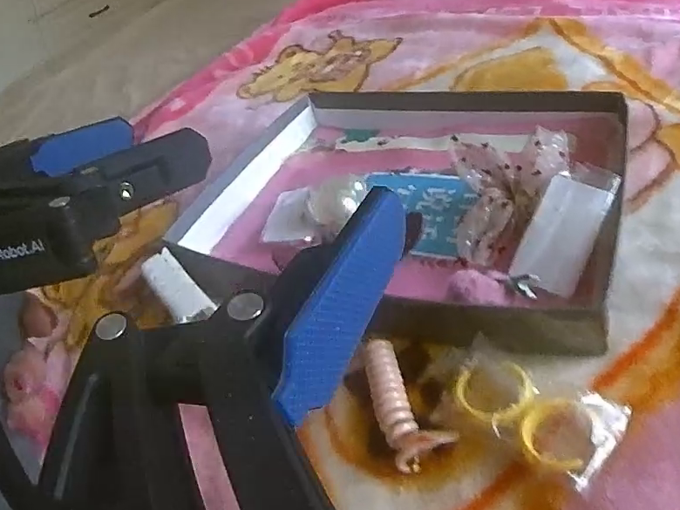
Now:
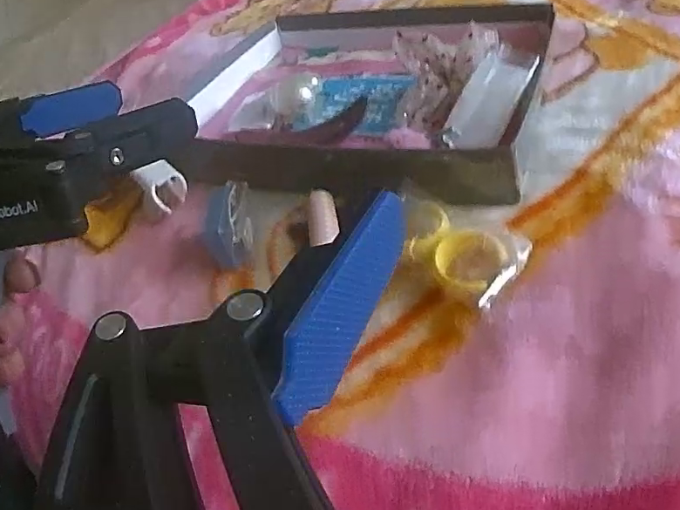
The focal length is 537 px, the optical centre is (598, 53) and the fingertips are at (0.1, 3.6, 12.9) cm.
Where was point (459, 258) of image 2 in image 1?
[550, 434]
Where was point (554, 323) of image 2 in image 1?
[657, 501]
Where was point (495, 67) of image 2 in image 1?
[571, 189]
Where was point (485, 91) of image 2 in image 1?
[561, 218]
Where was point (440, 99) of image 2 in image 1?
[506, 221]
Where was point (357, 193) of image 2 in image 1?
[419, 338]
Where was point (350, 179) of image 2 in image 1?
[412, 326]
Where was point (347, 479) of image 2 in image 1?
out of view
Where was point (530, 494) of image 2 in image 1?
out of view
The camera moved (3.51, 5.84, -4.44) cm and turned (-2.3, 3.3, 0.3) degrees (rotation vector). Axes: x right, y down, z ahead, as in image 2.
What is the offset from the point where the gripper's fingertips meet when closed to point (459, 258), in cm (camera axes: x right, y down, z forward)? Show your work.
In image 1: (550, 434)
Lens distortion: too large to triangulate
Depth ≈ 23.6 cm
Right of the camera ≈ -6.6 cm
Down from the camera ≈ 9.8 cm
Offset = (right, down, depth) − fingertips = (-6.6, 9.8, 23.6) − (0.1, 3.6, 12.9) = (-6.7, 6.2, 10.7) cm
Between the fingers? no
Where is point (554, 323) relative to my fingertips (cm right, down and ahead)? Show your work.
In image 1: (657, 501)
Lens distortion: too large to triangulate
Depth ≈ 21.4 cm
Right of the camera ≈ -1.9 cm
Down from the camera ≈ 11.9 cm
Offset = (right, down, depth) − fingertips = (-1.9, 11.9, 21.4) − (0.1, 3.6, 12.9) = (-2.0, 8.3, 8.5) cm
Between the fingers? no
